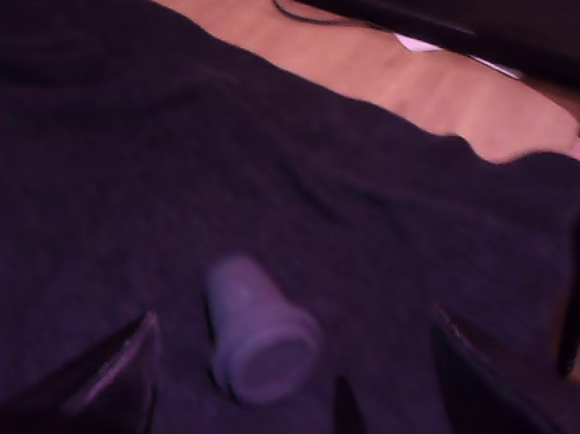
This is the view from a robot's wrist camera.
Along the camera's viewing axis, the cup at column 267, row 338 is 17.8cm out.
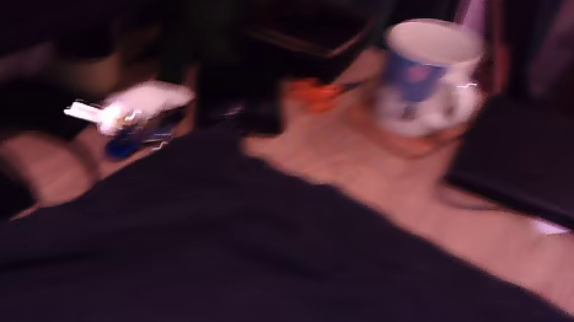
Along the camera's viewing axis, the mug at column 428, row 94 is 49.6cm out.
